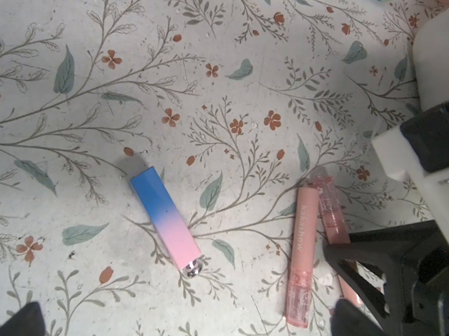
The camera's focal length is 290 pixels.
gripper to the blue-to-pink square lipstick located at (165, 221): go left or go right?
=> Left
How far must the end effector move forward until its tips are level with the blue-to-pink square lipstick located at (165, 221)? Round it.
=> 10 centimeters
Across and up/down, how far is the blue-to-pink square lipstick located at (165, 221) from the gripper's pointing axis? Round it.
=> 1 centimeter left, then 4 centimeters down
